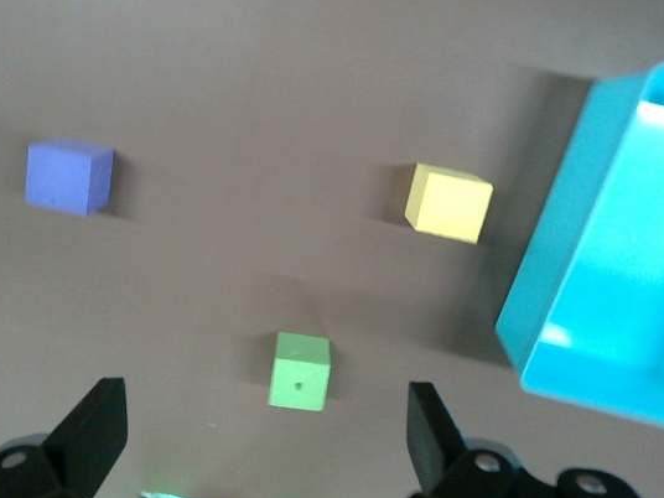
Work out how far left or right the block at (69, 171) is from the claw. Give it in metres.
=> Approximately 0.214 meters left.
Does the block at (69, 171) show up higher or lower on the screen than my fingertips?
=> In the image, the block at (69, 171) appears higher than the fingertips.
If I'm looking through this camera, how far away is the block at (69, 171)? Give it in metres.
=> Looks like 0.467 meters.
